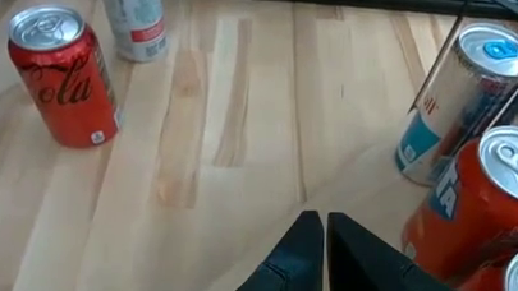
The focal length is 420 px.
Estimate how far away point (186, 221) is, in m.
0.37
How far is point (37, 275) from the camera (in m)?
0.33
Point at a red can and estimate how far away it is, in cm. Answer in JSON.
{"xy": [55, 52], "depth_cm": 31.1}
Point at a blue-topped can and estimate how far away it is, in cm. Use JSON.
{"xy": [481, 70], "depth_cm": 26.5}
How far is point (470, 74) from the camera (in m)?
0.27
